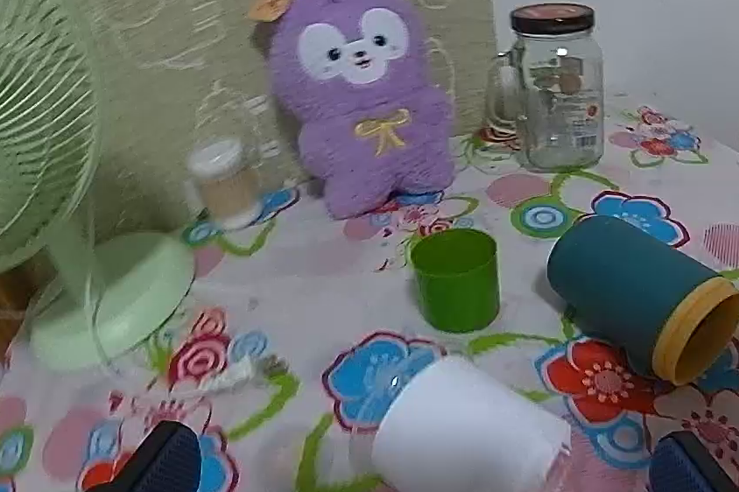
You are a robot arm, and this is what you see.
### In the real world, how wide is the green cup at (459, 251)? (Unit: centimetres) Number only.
4.8

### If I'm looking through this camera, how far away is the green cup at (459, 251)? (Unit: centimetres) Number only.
34.2

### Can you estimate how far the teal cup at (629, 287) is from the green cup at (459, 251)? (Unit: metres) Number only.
0.114

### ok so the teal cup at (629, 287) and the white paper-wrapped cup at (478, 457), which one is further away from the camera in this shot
teal cup

